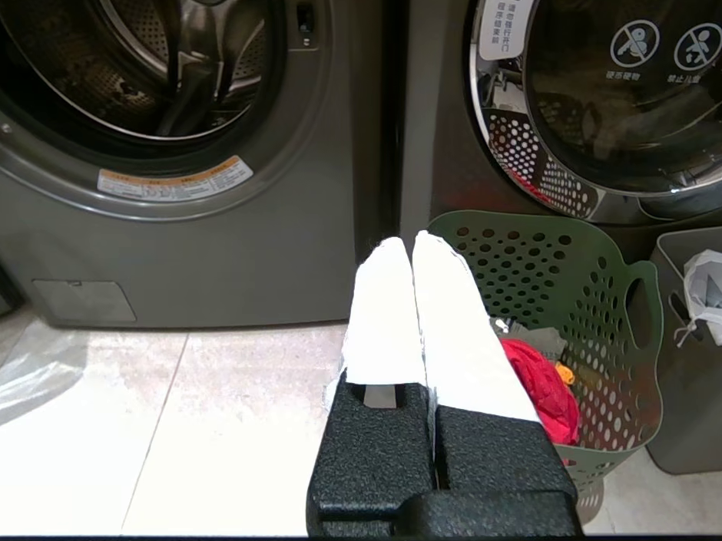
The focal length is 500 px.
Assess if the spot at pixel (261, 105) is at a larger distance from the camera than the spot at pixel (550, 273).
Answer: no
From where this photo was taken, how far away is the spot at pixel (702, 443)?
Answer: 0.74 meters
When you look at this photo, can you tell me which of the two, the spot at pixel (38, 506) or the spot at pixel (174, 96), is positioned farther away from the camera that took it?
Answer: the spot at pixel (174, 96)
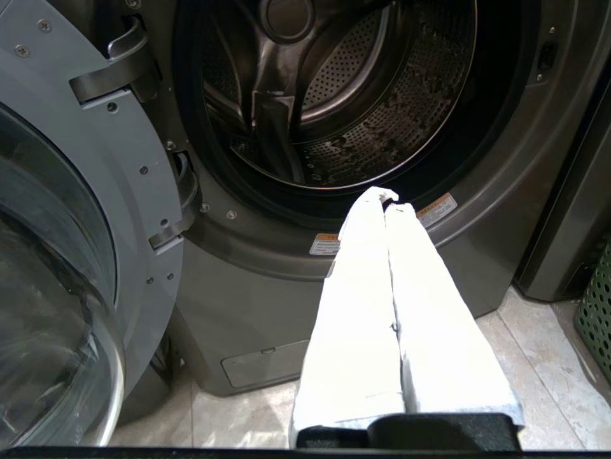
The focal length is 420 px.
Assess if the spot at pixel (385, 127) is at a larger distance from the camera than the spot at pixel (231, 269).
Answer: yes
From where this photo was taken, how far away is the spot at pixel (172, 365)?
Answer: 0.86 meters
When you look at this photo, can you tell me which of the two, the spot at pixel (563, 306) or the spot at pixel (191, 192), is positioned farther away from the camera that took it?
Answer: the spot at pixel (563, 306)
